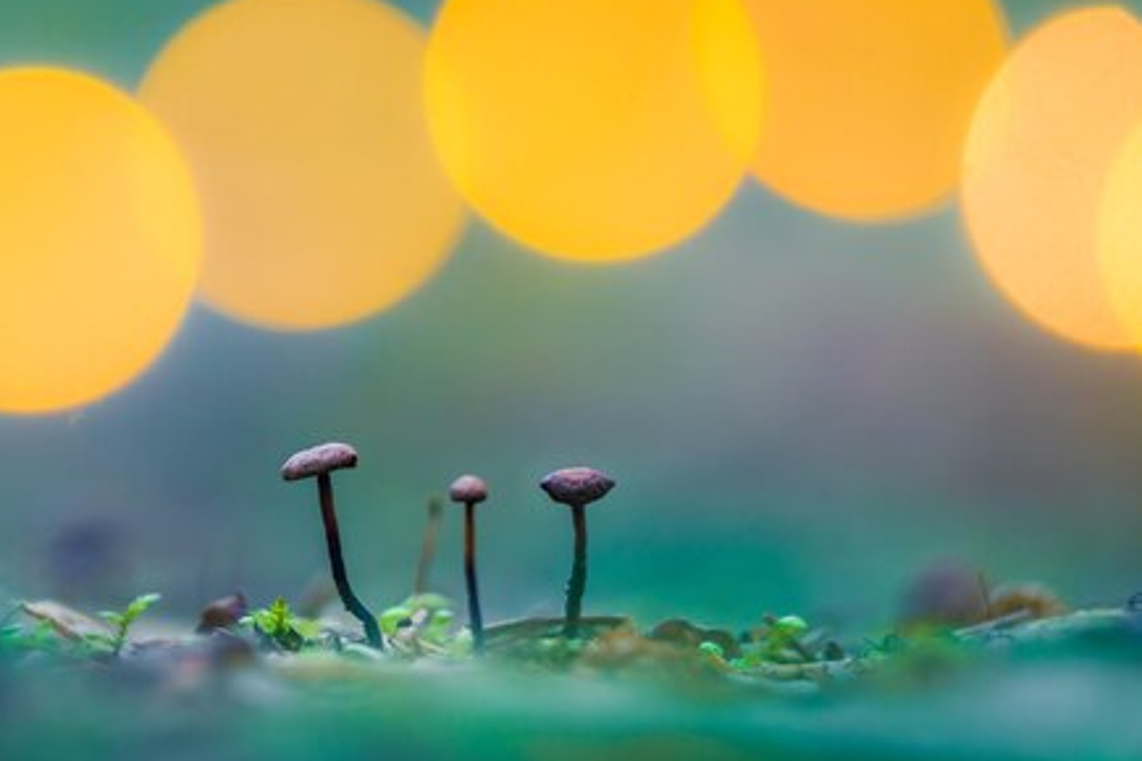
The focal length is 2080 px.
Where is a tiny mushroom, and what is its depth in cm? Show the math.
Position in the image: (329, 518)
Edges: (313, 447), (374, 646)
Span in pixels = √((374 − 313)² + (646 − 447)²) = 208 px
True span ≈ 2.1 cm
Distance from the camera = focal length × true span / span in pixels = 2080 × 2.1 / 208 = 21.0 cm
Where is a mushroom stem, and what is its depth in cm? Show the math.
Position in the image: (339, 565)
Edges: (316, 476), (371, 646)
Span in pixels = √((371 − 316)² + (646 − 476)²) = 179 px
True span ≈ 1.9 cm
Distance from the camera = focal length × true span / span in pixels = 2080 × 1.9 / 179 = 22.1 cm
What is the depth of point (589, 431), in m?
0.313
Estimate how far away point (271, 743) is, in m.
0.146
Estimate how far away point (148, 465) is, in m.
0.302
